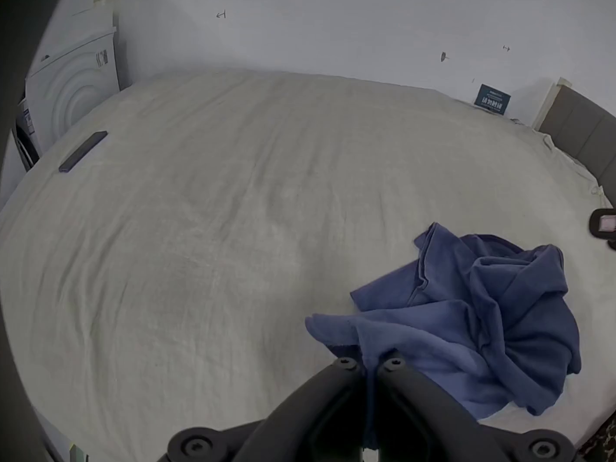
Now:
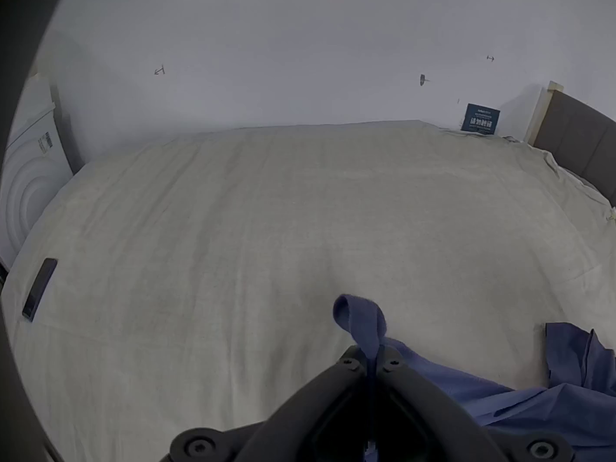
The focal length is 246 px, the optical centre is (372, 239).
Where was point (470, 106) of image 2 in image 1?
[483, 87]
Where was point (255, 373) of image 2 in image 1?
[270, 180]
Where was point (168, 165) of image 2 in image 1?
[220, 84]
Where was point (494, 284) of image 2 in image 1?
[466, 181]
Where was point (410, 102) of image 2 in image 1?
[430, 73]
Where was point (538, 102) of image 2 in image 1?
[548, 94]
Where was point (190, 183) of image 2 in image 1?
[240, 94]
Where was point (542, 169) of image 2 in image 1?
[537, 144]
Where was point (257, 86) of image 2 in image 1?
[303, 40]
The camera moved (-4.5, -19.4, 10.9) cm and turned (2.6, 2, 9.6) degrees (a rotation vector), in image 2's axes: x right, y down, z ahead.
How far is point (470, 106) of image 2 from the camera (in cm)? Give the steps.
Match in image 1: (483, 87)
Lens distortion: too large to triangulate
Estimated depth ≈ 89.5 cm
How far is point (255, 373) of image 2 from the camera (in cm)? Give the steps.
Match in image 1: (270, 180)
Lens distortion: too large to triangulate
Estimated depth ≈ 22.8 cm
